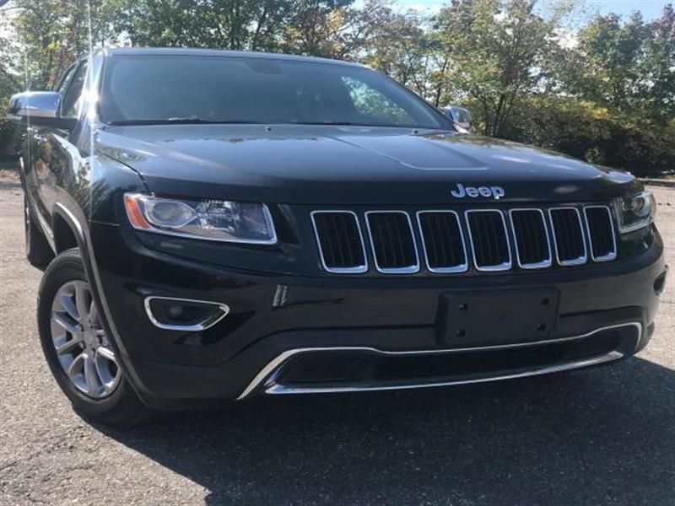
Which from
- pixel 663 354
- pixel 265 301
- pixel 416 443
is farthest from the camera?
pixel 663 354

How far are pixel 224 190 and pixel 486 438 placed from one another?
58.2 inches

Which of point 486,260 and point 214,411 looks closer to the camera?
point 486,260

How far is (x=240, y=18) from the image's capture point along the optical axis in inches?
715

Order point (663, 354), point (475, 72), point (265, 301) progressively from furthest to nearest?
1. point (475, 72)
2. point (663, 354)
3. point (265, 301)

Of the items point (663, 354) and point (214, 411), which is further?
point (663, 354)

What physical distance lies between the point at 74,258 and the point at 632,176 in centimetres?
240

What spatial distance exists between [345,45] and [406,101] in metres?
19.5

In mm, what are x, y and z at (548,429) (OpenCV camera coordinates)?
(886, 744, 3098)

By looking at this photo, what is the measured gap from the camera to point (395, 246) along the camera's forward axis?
251 centimetres

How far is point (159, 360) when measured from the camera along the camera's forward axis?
8.00ft

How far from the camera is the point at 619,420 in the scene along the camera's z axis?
3211 millimetres

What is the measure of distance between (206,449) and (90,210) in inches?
39.4

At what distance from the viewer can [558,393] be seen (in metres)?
3.50

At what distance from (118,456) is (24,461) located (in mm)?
328

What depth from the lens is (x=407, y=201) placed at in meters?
2.53

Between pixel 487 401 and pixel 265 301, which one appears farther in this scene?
pixel 487 401

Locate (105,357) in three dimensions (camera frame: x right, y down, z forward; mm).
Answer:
(-925, 420, 2939)

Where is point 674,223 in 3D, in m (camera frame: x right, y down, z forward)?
(4.64, -0.40, 10.12)

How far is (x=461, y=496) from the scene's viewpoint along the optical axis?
99.3 inches

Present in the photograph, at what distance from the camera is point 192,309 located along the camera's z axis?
7.87 ft

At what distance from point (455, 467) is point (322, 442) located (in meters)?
0.53

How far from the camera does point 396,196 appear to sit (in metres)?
2.53
